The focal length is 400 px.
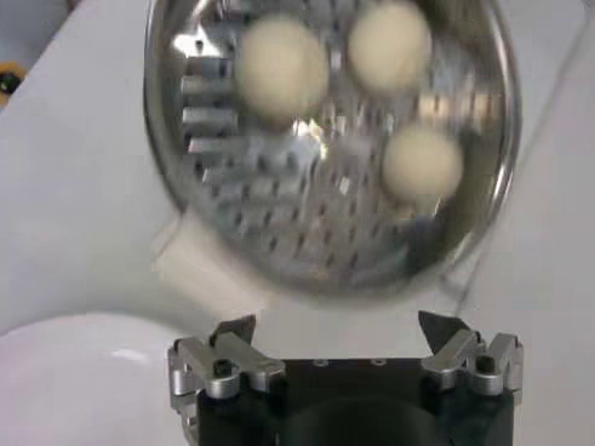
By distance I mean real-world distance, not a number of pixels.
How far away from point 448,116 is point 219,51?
21.1cm

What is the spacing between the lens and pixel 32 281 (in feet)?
1.331

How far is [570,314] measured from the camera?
440 mm

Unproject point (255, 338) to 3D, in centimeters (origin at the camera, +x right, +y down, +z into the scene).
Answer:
(-5.0, 13.8, 47.6)

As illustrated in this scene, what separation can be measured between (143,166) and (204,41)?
0.176 meters

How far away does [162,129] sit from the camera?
246 millimetres

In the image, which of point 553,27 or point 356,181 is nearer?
point 356,181

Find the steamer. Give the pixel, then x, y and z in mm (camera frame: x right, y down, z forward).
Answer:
(296, 211), at (0, -10, 341)

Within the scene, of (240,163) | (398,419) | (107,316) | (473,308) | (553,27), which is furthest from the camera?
(553,27)

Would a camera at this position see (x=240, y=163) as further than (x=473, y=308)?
No

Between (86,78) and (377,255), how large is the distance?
0.345m

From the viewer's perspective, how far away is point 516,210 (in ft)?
1.933

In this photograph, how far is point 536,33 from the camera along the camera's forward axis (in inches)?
24.39

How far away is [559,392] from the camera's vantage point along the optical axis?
1.325ft

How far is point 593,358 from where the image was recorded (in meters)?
0.397

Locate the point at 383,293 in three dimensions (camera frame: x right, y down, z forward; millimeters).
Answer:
(63, 52, 287)

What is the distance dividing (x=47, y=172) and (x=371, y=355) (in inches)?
16.97

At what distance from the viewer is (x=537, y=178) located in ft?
1.943
